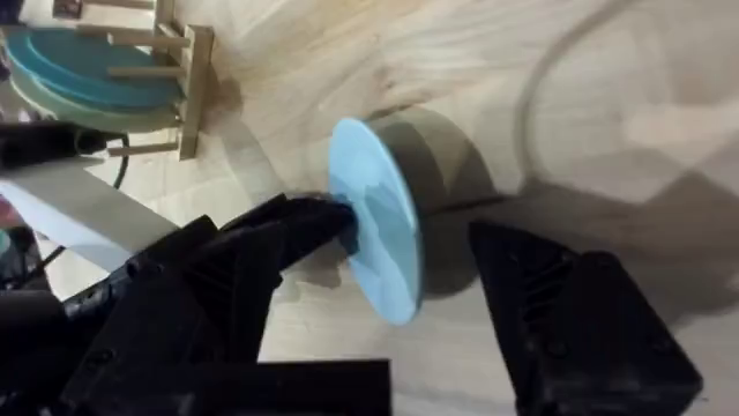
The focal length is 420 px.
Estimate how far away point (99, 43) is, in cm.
33.8
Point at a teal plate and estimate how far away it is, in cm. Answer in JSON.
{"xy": [69, 58], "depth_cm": 30.9}
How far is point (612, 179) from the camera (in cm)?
17.5
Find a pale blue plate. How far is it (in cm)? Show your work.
Position in the image: (375, 220)
Endpoints: (350, 118), (407, 321)
Size in the image = √((407 - 350)² + (321 - 118)²) = 211 px
Actual size ≈ 10.8 cm
Depth = focal length × actual size / size in the image = 420 × 10.8 / 211 = 21.5 cm
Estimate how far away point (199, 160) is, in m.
0.401
